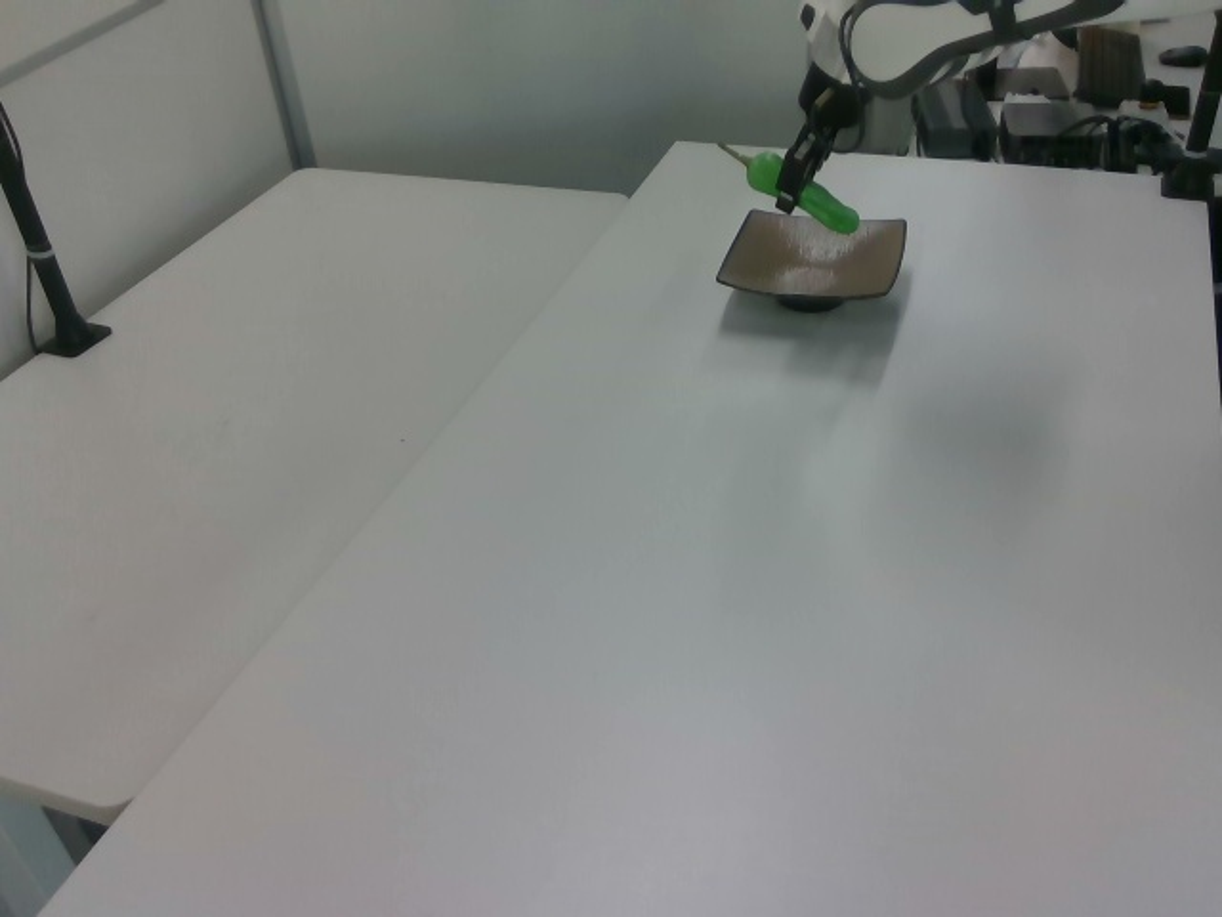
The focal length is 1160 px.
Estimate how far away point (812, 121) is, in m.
1.26
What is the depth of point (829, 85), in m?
1.23
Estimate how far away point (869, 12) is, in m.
1.05
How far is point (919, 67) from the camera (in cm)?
104.7
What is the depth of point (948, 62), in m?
1.04
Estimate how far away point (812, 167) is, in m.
1.30
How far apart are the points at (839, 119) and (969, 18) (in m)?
0.25
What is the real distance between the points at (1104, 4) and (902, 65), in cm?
17.6
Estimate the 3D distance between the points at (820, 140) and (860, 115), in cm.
4.9
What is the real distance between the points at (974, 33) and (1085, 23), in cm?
8.9
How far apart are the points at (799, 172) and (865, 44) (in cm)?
22.6
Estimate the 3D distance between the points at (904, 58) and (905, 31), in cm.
2.3
